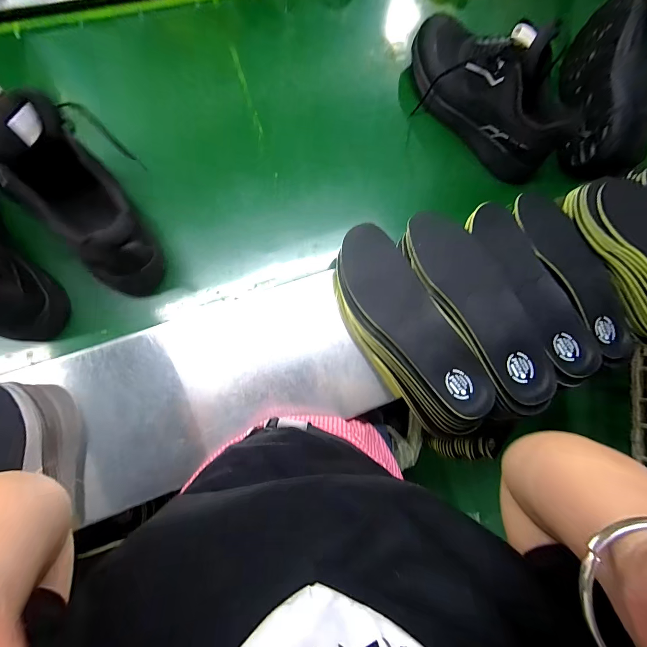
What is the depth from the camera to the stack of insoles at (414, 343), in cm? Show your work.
Opposite edges: (342, 239), (478, 428)
Real size across the view ≈ 35.4 cm
Size in the image = √((478 - 342)² + (428 - 239)²) = 233 px
Focal length ≈ 320 px
Depth = focal length × real size / size in the image = 320 × 35.4 / 233 = 48.6 cm
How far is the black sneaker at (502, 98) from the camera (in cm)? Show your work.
Opposite edges: (520, 21), (519, 184)
Real size across the view ≈ 27.5 cm
Size in the image = √((520 - 519)² + (184 - 21)²) = 163 px
Depth = focal length × real size / size in the image = 320 × 27.5 / 163 = 54.0 cm
